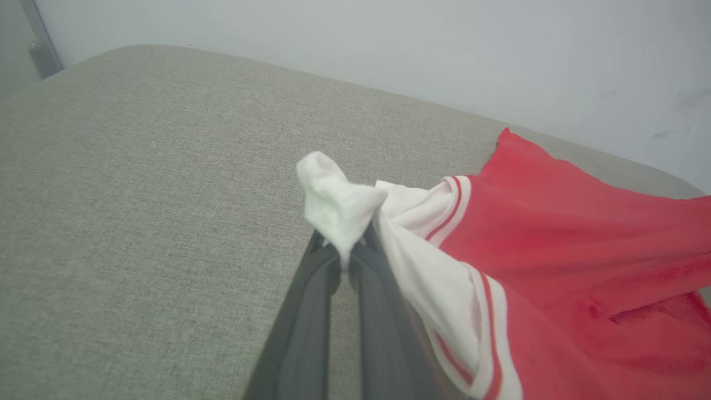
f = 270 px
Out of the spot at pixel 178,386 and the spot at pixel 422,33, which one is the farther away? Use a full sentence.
When the spot at pixel 178,386 and the spot at pixel 422,33 are compared by camera distance, the farther is the spot at pixel 422,33.

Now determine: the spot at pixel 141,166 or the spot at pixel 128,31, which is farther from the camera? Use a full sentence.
Comparing the spot at pixel 141,166 with the spot at pixel 128,31, the object at greater depth is the spot at pixel 128,31.

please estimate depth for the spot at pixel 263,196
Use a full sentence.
The scene depth at the spot at pixel 263,196 is 21.7 cm.

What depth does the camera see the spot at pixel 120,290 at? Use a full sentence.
The depth of the spot at pixel 120,290 is 15.2 cm.

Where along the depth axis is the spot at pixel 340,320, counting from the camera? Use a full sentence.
Measured from the camera, the spot at pixel 340,320 is 16.4 cm away.

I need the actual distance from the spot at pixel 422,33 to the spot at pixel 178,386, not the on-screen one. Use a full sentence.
The direct distance between the spot at pixel 422,33 and the spot at pixel 178,386 works out to 60.7 cm.

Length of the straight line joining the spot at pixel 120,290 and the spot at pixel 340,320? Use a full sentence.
The real-world distance between the spot at pixel 120,290 and the spot at pixel 340,320 is approximately 12.9 cm.

